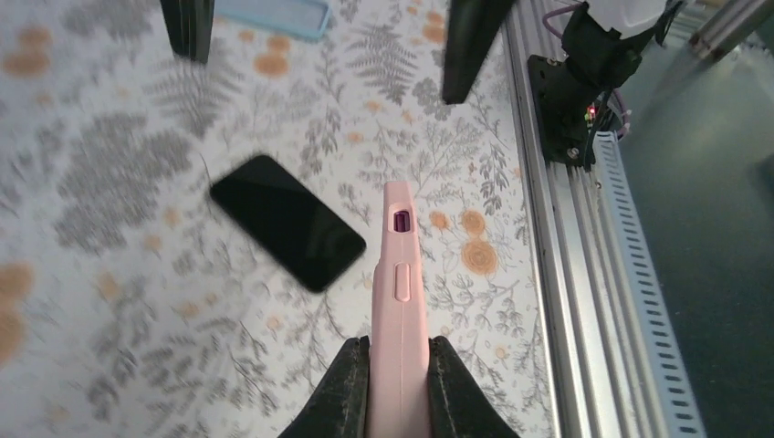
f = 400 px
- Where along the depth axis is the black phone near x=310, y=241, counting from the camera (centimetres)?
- Roughly 36 centimeters.
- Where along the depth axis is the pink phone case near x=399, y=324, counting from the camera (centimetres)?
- Roughly 9 centimeters.
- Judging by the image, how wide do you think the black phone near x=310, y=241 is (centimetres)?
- Roughly 7 centimeters.
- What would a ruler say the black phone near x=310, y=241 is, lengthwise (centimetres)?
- Roughly 14 centimeters.
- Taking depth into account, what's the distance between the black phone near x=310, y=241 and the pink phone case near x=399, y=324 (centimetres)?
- Roughly 28 centimeters.
